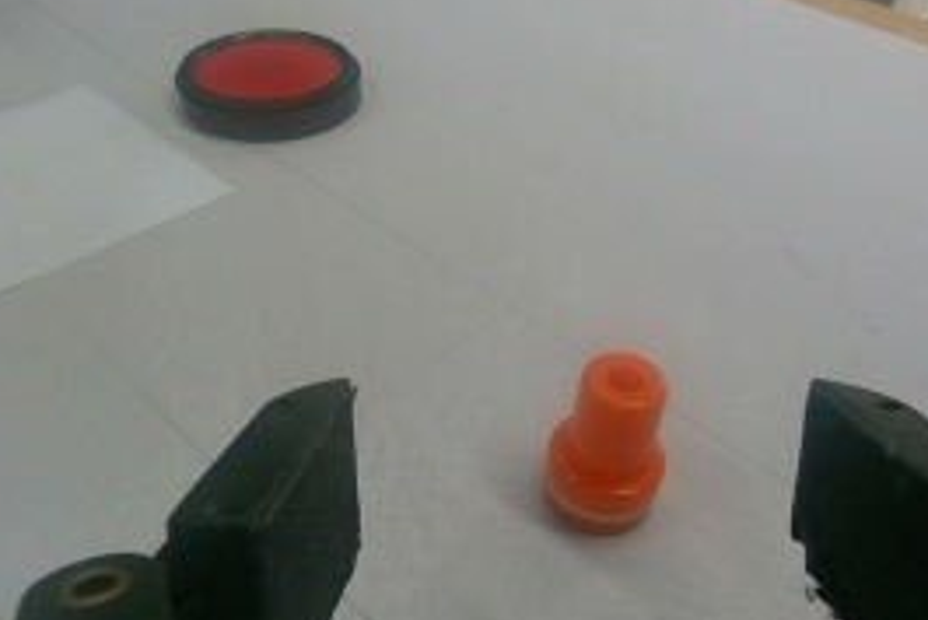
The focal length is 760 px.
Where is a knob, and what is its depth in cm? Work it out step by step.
Pixel: (604, 446)
Edges: (602, 534), (610, 352)
Span in the image = √((610 − 602)² + (534 − 352)²) = 182 px
Physical span ≈ 4.1 cm
Depth = focal length × physical span / span in the image = 760 × 4.1 / 182 = 17.1 cm
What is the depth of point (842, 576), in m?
0.088
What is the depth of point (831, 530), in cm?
9.0
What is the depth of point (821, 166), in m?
0.288
